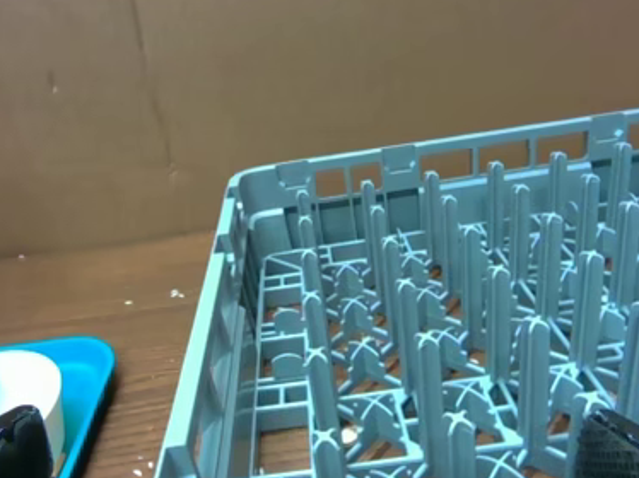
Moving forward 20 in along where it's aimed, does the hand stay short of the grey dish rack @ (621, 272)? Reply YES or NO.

NO

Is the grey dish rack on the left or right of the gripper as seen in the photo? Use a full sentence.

Horizontally, the grey dish rack is offset from the gripper to the right.

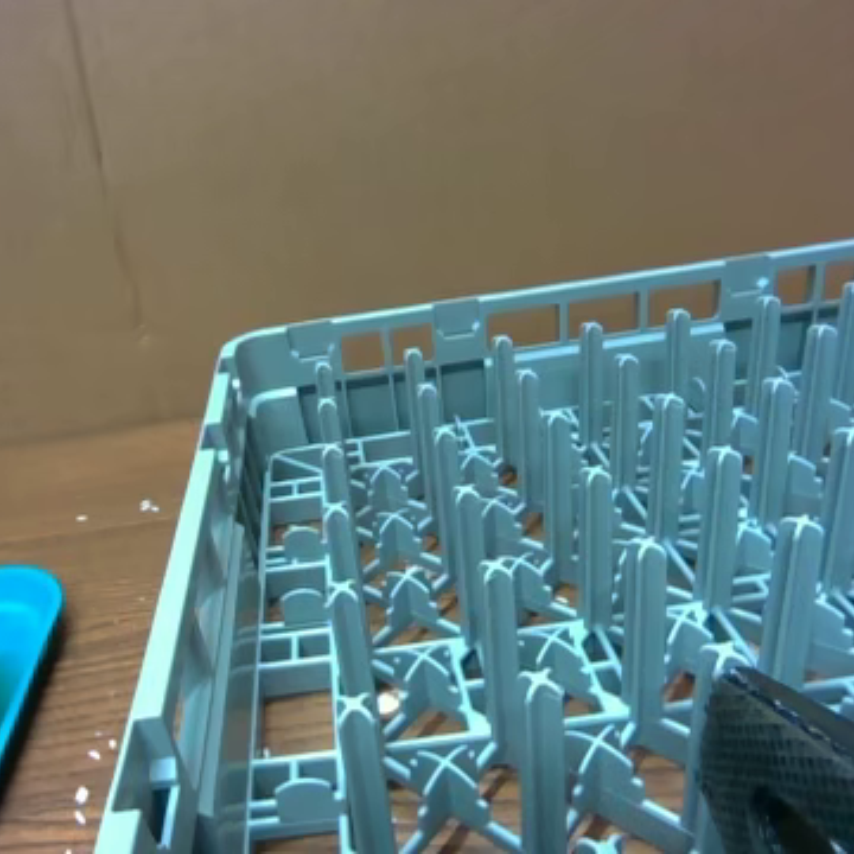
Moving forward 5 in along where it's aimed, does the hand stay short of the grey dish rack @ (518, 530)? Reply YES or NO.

YES

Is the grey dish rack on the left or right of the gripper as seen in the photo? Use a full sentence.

Horizontally, the grey dish rack is offset from the gripper to the right.

